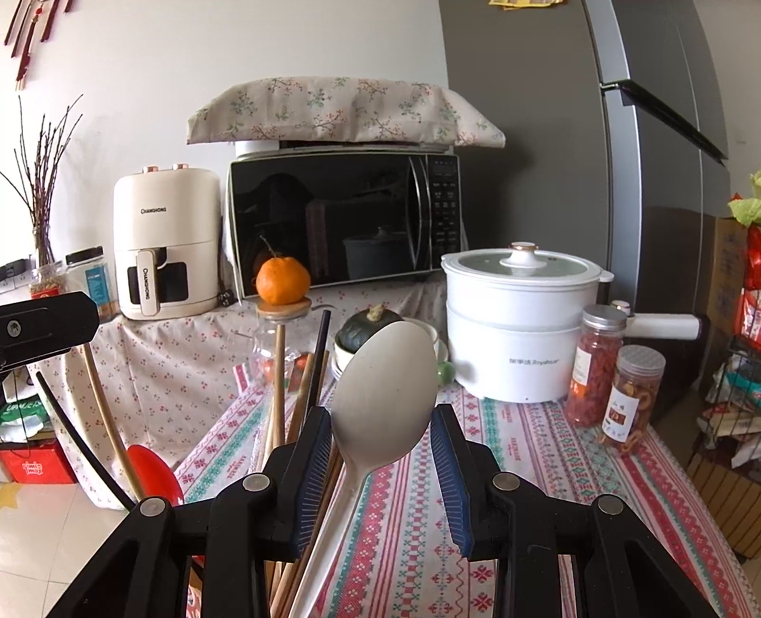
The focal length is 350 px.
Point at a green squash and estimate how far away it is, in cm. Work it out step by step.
Position in the image: (363, 324)
Edge pixels: (339, 344), (388, 309)
Apparent span = √((388 − 339)² + (344 − 309)²) = 60 px
Actual span ≈ 8.9 cm
Depth = focal length × actual span ÷ apparent span = 350 × 8.9 ÷ 60 = 51.9 cm
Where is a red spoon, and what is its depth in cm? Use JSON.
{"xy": [157, 479], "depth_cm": 14.3}
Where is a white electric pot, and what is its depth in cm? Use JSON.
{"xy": [516, 303], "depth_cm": 39.6}
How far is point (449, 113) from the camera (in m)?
0.616
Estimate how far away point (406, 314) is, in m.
0.776
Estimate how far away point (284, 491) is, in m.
0.077
